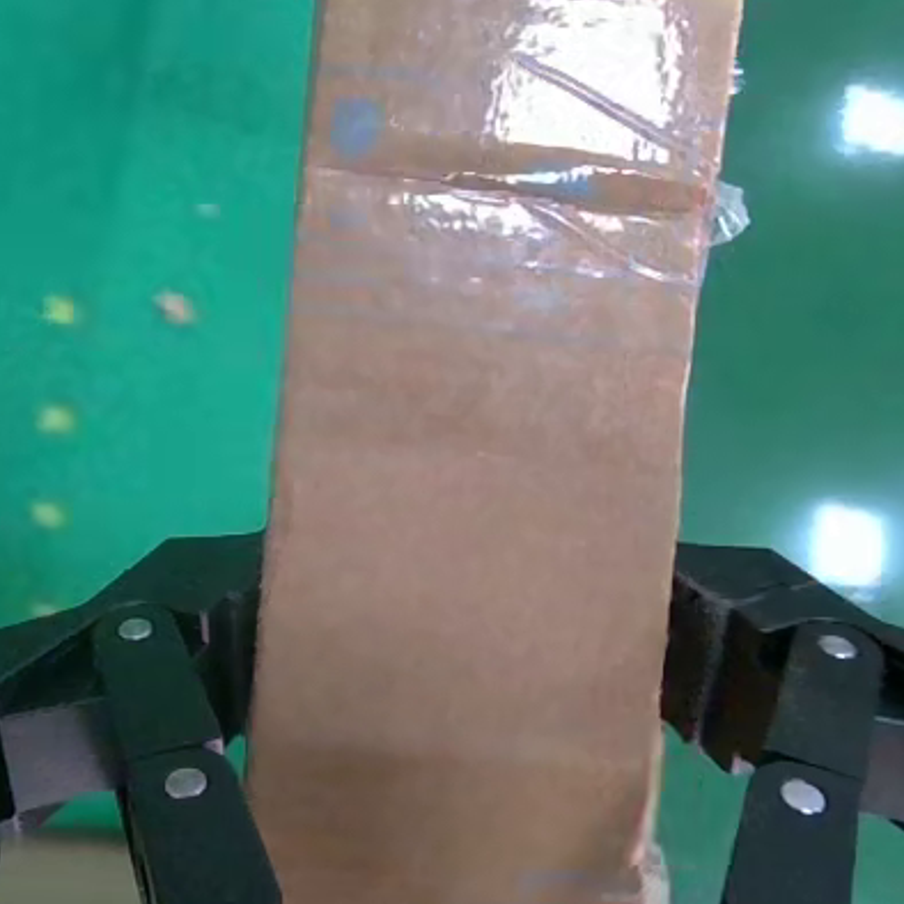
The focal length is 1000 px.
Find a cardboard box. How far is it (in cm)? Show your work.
Location: (524, 65)
Endpoints: (283, 404), (680, 443)
Span in the image = √((680 - 283)² + (443 - 404)²) = 399 px
True span ≈ 4.9 cm
Depth = focal length × true span / span in the image = 1000 × 4.9 / 399 = 12.3 cm
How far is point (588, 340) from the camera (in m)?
0.123
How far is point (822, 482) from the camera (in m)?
0.589
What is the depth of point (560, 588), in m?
0.125
